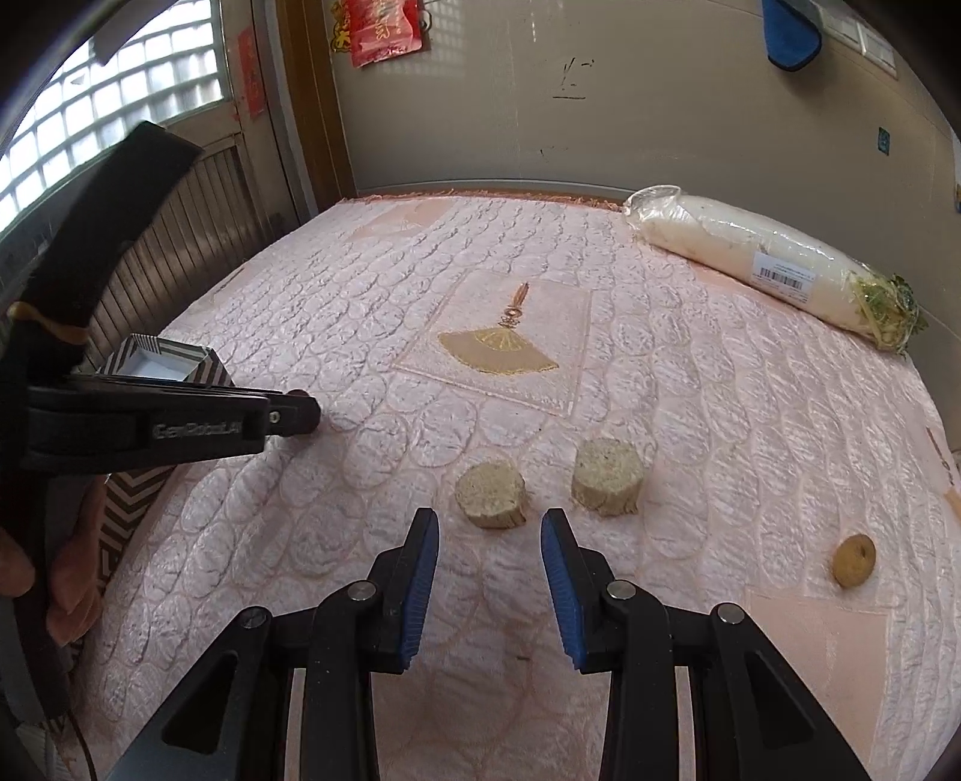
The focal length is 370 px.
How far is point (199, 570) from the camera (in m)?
0.132
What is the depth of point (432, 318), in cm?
24.3
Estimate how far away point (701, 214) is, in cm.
23.7
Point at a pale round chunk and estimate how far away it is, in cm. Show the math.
Location: (490, 493)
Opposite edges: (457, 506), (525, 487)
Size in the image = √((525 - 457)² + (506 - 487)²) = 71 px
Actual size ≈ 2.6 cm
Distance from the camera = focal length × actual size / size in the image = 370 × 2.6 / 71 = 13.5 cm
